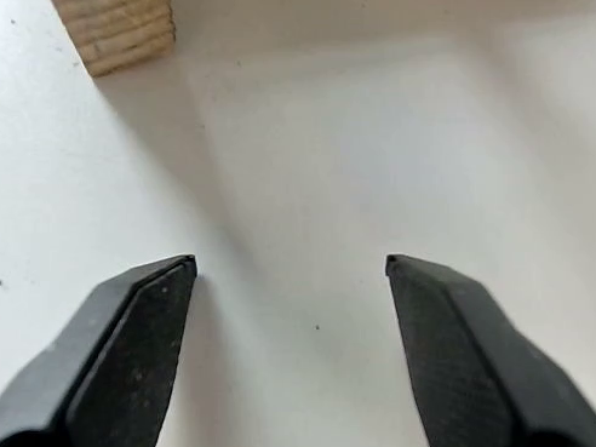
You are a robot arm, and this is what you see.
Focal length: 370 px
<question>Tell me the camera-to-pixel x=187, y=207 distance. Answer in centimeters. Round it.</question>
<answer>11 cm.</answer>
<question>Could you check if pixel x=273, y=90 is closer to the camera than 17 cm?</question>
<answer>Yes.</answer>
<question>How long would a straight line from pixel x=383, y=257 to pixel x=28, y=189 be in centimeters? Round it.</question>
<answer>10 cm.</answer>
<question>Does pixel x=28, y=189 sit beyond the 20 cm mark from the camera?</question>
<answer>No.</answer>
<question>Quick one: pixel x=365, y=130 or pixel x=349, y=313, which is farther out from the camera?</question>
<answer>Pixel x=365, y=130.</answer>
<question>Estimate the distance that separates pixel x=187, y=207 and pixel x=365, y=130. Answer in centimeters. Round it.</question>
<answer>7 cm.</answer>
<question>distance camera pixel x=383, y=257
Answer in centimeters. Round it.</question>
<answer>11 cm.</answer>
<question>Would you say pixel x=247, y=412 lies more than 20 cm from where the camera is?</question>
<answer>No.</answer>
